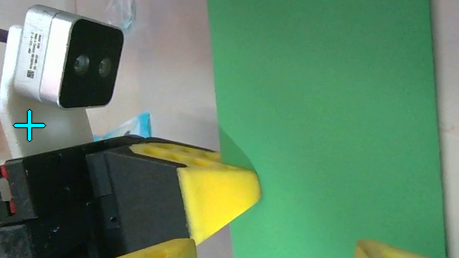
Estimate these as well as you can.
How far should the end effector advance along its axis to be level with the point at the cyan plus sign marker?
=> Around 3.2 inches.
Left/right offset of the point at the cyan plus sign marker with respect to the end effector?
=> 4.6 inches to the left.
